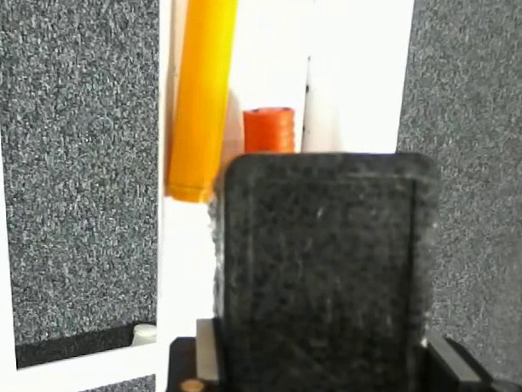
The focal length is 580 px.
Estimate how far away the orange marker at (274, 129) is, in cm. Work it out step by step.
Actual size ≈ 1.7 cm
Edge pixels: (244, 130), (293, 129)
Size in the image = √((293 − 244)² + (130 − 129)²) = 49 px
Depth = focal length × actual size / size in the image = 580 × 1.7 / 49 = 20.1 cm
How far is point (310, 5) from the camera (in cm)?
21.0
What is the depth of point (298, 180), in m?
0.137
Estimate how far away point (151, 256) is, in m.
1.099
